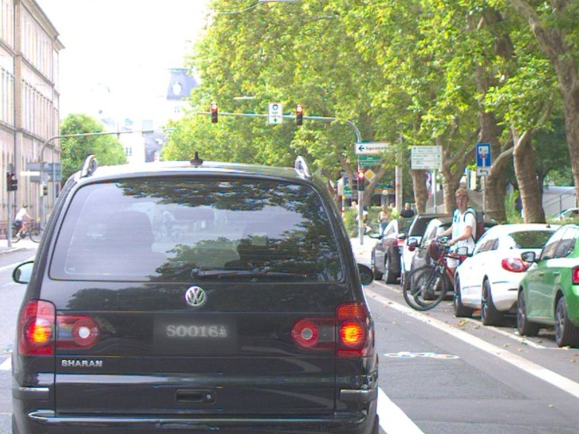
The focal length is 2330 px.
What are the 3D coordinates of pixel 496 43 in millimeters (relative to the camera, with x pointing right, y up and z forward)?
(5588, 4649, 63071)

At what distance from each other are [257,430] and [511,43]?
54367 millimetres

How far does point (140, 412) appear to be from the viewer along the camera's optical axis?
33.5 ft

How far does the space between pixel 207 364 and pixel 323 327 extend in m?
0.54

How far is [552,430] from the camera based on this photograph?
16.3 m

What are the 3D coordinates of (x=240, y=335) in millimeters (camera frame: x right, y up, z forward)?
(-217, -519, 10233)

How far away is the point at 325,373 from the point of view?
10363mm

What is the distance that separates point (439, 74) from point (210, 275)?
62.3 metres

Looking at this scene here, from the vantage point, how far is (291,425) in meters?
10.2

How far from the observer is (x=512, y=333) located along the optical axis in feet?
94.8

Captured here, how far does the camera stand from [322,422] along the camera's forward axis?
10362mm

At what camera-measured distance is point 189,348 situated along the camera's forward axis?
33.5ft

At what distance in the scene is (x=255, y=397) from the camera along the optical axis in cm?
1021

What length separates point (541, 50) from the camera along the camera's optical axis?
193 ft

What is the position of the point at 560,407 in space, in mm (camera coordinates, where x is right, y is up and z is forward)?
(2115, -1484, 18227)
